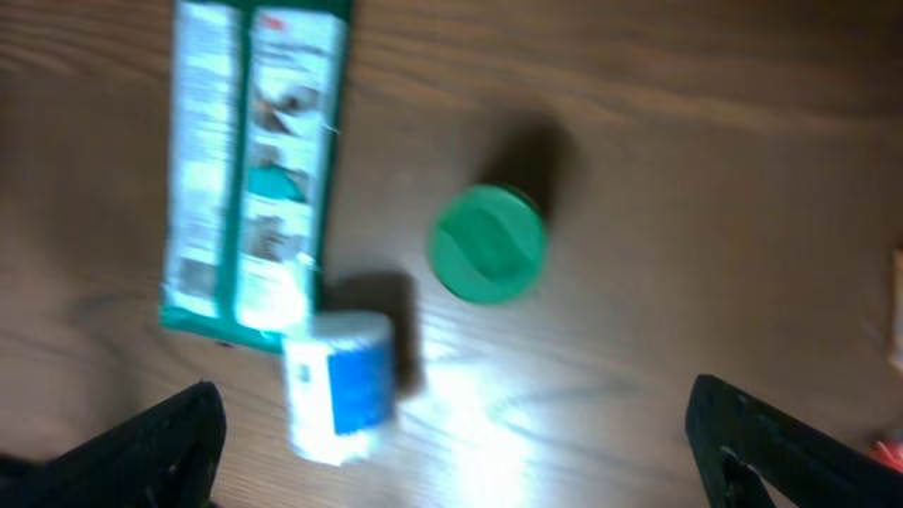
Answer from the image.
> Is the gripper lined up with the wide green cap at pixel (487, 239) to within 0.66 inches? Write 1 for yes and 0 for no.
0
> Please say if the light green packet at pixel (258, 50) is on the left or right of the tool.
left
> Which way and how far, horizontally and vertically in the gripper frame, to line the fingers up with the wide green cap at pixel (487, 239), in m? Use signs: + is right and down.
(0.021, 0.027)
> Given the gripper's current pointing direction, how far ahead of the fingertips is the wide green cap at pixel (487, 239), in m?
0.159
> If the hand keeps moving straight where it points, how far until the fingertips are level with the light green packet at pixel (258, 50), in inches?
11.3
